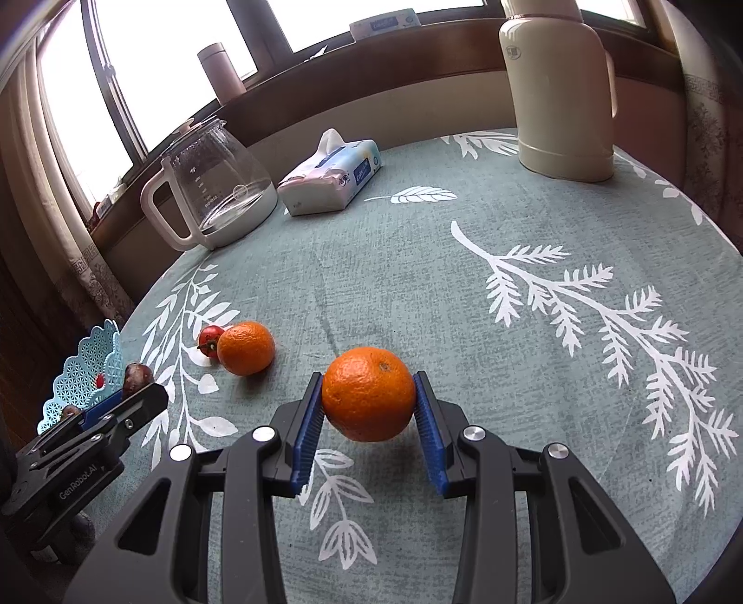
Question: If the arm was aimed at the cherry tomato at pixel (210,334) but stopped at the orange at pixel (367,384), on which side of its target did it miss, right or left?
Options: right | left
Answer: right

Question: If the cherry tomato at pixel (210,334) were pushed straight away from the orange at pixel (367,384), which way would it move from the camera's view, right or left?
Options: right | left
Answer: left

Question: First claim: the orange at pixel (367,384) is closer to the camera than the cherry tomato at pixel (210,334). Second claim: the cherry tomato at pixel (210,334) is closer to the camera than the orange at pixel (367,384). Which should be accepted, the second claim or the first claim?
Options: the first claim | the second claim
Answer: the first claim

